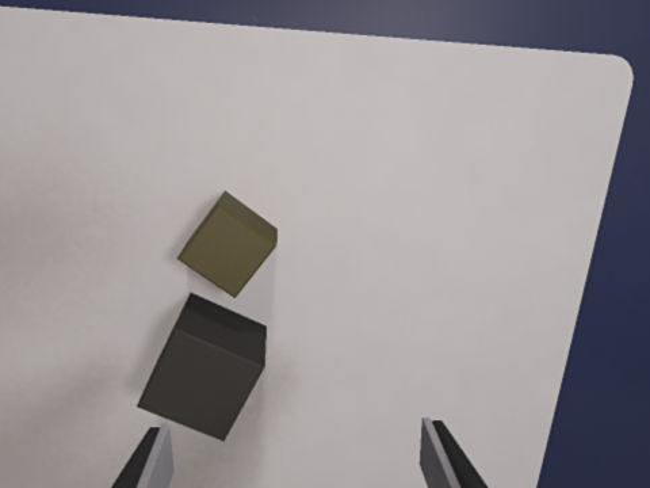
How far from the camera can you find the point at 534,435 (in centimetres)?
26.4

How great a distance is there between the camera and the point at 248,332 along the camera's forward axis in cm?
21.7

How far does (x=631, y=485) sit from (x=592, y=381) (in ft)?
0.24

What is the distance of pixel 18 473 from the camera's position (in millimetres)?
244

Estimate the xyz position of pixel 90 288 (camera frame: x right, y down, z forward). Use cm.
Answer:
(-10.5, 2.0, 22.1)

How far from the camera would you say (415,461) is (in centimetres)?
26.2

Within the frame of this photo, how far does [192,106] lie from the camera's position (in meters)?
0.20

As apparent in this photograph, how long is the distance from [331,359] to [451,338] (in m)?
0.06

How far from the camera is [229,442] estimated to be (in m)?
0.25

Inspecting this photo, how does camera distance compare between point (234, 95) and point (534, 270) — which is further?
point (534, 270)

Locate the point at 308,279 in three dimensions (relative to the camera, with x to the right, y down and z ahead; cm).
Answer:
(-0.8, 1.6, 22.9)

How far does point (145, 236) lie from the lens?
0.712ft

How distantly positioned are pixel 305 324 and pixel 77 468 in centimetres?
13.6

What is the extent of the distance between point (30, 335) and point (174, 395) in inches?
3.21

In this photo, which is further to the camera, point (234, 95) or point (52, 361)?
point (52, 361)

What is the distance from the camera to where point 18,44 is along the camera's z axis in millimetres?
191

